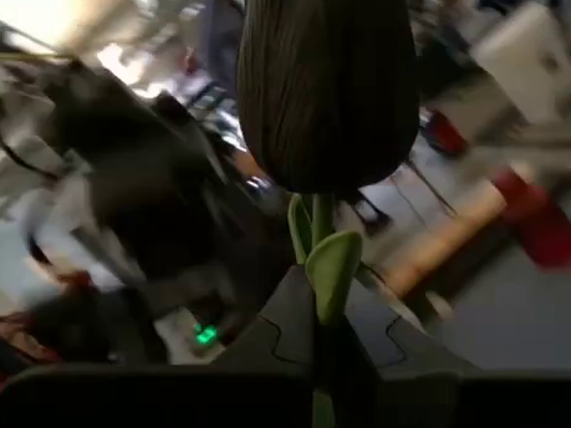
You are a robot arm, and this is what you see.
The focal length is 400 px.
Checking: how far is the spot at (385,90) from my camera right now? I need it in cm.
8.5
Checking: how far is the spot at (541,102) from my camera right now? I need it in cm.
257.1
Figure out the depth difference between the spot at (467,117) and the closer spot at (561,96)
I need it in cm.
117.2
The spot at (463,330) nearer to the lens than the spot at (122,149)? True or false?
False.
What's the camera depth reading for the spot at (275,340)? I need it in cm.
6.5
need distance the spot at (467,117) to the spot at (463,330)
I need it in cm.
366.3
